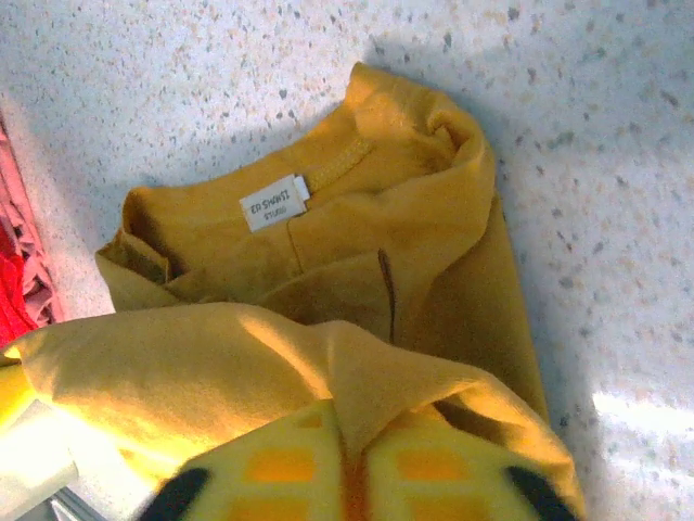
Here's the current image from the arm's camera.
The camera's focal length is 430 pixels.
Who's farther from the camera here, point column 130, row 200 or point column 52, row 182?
point column 52, row 182

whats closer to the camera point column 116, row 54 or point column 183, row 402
point column 183, row 402

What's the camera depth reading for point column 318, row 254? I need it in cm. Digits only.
17.9

